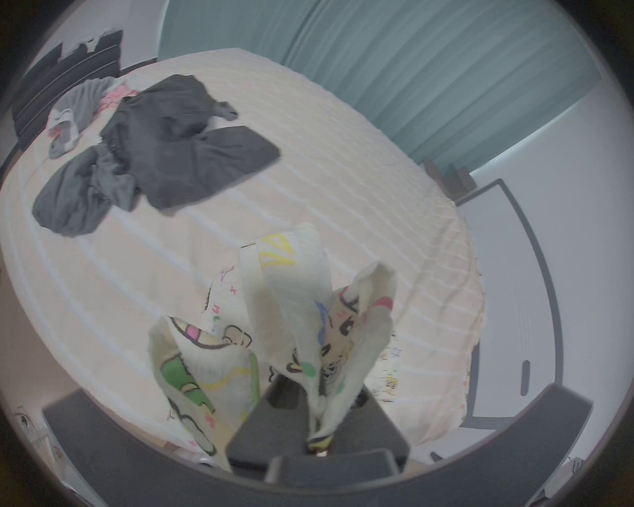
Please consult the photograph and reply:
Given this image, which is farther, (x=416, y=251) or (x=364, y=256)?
(x=416, y=251)

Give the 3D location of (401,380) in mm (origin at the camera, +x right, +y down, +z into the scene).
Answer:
(204, 304, 327)

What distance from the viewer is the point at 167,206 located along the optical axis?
20.5cm

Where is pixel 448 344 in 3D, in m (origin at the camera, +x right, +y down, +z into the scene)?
(0.443, 0.304, 0.443)

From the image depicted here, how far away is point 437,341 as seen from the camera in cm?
43.1

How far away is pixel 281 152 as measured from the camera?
391 mm

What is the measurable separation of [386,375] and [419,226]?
1.793 feet

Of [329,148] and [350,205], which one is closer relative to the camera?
[350,205]

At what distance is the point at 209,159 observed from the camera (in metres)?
0.252

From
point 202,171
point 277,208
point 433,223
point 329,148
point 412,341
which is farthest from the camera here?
point 433,223

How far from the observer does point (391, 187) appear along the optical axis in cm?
62.1

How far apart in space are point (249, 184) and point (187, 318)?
0.856 ft

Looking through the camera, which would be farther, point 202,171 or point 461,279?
point 461,279

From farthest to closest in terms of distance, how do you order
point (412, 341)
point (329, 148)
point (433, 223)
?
point (433, 223) → point (329, 148) → point (412, 341)

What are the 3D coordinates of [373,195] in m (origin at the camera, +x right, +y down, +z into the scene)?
(0.186, -0.189, 0.523)

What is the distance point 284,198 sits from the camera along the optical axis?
0.343 m

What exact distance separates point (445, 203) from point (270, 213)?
0.923 m

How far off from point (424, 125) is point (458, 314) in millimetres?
1352

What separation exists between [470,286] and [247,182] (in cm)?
80.1

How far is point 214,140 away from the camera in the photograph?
268mm

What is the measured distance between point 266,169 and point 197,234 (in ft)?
0.682

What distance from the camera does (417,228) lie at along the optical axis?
604mm

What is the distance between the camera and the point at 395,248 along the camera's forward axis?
0.474 metres
